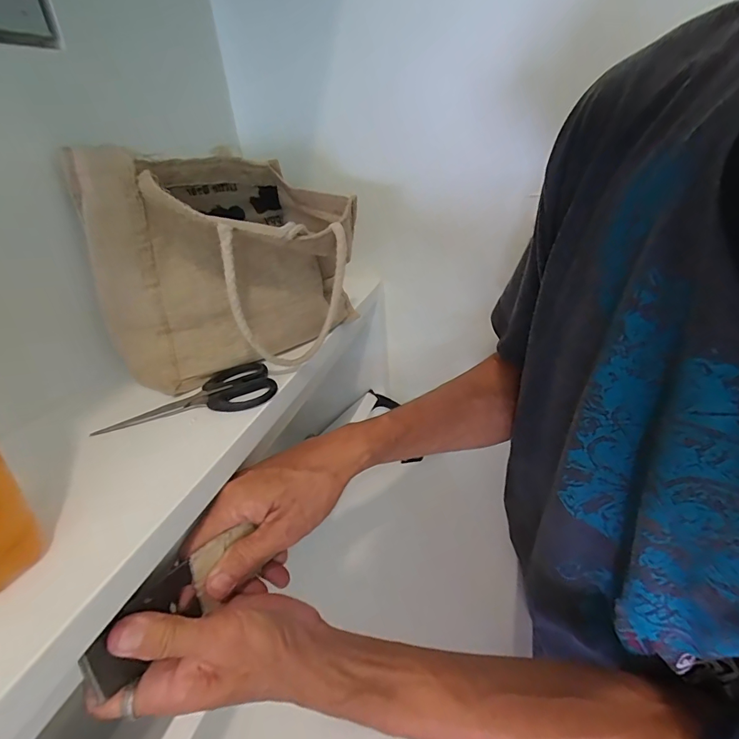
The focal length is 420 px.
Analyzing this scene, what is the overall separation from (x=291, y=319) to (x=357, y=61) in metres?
0.351

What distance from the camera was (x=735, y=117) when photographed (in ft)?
0.530

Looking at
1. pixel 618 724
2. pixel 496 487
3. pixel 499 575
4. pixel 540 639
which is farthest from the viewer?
pixel 496 487

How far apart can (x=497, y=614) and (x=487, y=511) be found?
121 mm

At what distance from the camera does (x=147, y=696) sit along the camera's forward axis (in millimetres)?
234

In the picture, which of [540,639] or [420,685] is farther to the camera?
[540,639]

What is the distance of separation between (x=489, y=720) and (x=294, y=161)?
2.022 ft

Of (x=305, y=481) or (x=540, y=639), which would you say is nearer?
(x=305, y=481)

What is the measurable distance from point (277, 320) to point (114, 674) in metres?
0.260

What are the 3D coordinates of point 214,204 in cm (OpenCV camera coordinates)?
(-15.7, -16.7, 42.6)

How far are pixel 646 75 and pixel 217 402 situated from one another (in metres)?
0.327

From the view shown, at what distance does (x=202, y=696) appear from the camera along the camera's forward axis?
0.769 feet

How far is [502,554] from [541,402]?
0.300 metres

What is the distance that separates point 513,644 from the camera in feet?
1.472

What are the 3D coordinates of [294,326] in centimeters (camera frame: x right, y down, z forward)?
(-6.8, -3.9, 38.2)

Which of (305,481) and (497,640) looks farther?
(497,640)

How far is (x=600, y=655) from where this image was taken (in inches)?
13.44

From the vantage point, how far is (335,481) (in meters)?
0.299

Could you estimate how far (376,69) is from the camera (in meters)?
0.529

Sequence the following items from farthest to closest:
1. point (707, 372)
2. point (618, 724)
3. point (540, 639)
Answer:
1. point (540, 639)
2. point (618, 724)
3. point (707, 372)

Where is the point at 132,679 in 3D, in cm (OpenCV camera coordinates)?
(-13.7, 17.9, 24.4)

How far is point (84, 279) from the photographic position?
14.67 inches

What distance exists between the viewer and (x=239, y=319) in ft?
1.028
